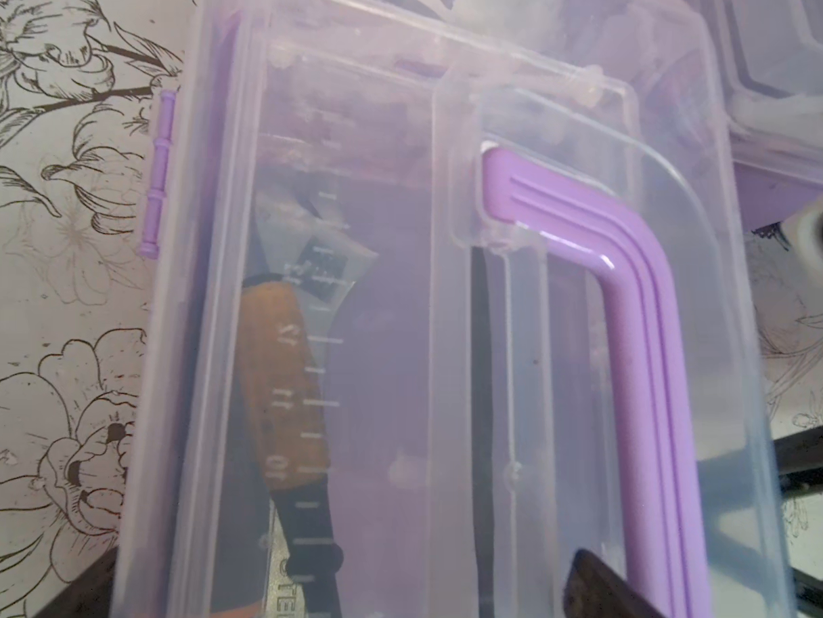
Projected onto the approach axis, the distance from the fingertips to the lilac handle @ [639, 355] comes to 2.6 centimeters.
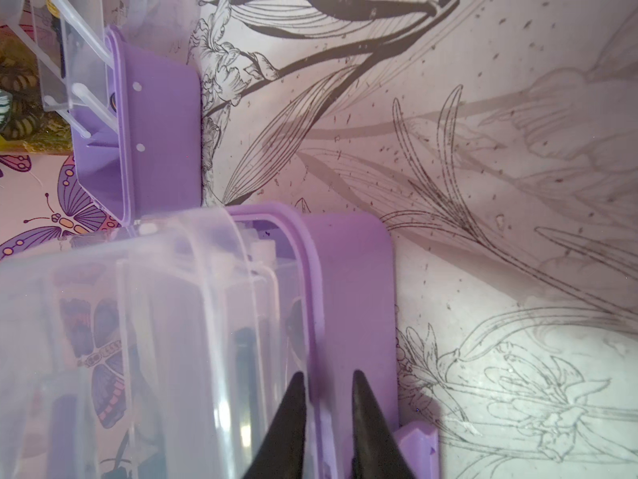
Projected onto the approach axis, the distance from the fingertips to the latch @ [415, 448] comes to 1.5 centimeters.
